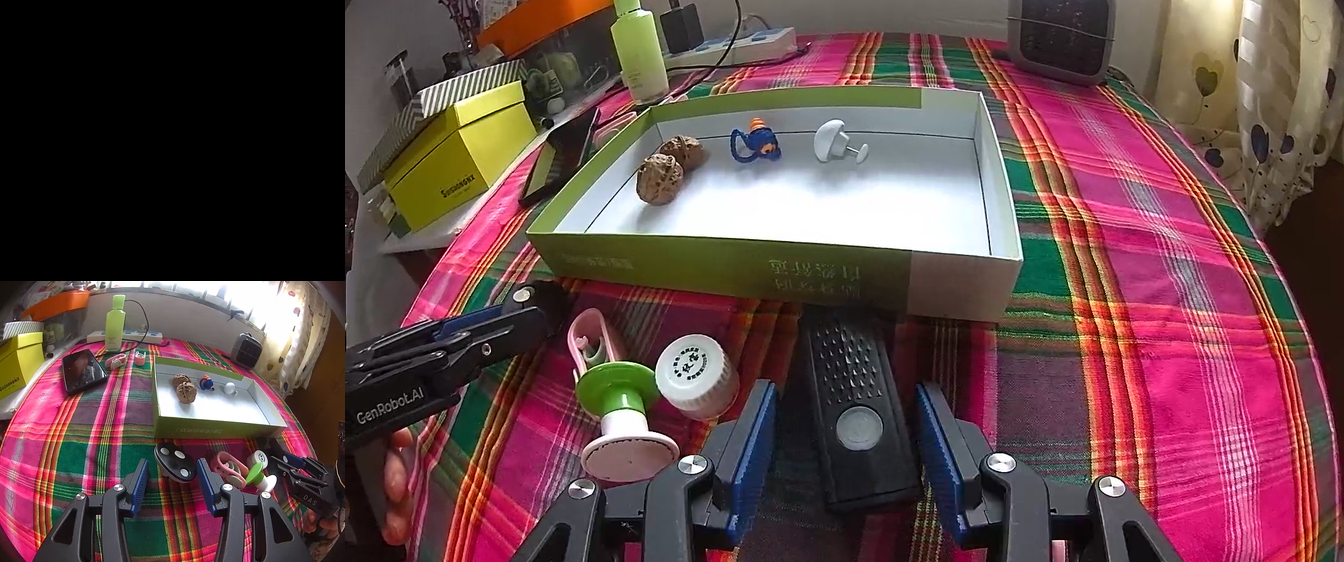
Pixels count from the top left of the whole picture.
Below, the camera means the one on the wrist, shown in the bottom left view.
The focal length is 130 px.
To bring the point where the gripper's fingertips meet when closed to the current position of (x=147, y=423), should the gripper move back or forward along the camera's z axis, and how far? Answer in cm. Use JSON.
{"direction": "forward", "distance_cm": 2.9}

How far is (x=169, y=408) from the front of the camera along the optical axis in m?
0.18

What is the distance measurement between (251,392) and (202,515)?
0.959ft

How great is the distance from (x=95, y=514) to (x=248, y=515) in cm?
15.2

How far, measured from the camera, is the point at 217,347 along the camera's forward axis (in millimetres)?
576

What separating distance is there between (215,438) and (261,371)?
2.455 ft

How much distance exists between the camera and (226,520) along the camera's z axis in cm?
5.1

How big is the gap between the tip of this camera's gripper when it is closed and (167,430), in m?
0.03

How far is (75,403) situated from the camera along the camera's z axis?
151 mm

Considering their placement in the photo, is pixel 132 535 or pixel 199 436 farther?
pixel 199 436

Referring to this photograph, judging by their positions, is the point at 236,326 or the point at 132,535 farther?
the point at 236,326

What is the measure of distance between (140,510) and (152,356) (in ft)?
1.00

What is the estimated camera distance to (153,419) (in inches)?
6.34

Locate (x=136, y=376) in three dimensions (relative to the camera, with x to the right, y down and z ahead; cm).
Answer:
(-6.2, -8.9, 21.3)

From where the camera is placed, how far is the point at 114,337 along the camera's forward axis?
24.7 cm

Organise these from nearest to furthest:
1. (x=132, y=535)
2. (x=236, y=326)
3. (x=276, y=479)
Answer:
(x=132, y=535) < (x=276, y=479) < (x=236, y=326)

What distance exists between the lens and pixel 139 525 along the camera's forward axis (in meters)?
0.09

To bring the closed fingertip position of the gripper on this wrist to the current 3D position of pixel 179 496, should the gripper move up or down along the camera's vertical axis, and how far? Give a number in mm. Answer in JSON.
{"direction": "down", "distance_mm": 30}

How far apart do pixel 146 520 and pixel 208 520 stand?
0.06 m

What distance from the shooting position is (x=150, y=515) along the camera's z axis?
9.8 centimetres

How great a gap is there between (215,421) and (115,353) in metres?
0.29

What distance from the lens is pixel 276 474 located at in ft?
0.47

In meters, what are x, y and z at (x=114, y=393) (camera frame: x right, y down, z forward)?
(-0.084, -0.050, 0.177)

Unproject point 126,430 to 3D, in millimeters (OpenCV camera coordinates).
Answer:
(-52, 2, 146)

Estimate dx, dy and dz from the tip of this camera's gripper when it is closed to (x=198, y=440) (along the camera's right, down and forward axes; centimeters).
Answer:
(3.2, -2.0, 3.0)

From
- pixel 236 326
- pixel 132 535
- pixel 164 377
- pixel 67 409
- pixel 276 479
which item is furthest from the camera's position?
pixel 236 326
